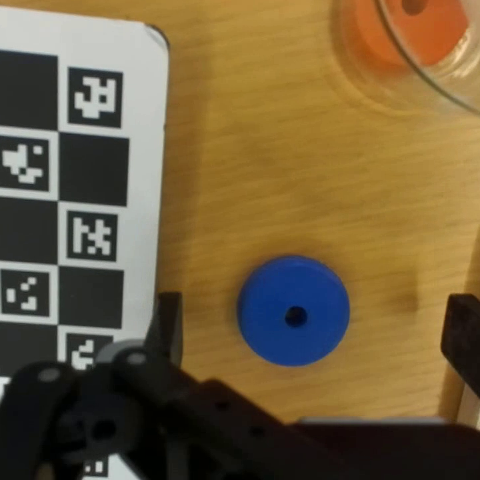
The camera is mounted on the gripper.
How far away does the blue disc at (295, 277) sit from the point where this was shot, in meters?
~0.16 m
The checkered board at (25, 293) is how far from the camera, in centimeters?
~15 cm
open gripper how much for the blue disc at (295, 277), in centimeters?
~4 cm
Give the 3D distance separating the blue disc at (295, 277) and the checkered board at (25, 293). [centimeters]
~9 cm
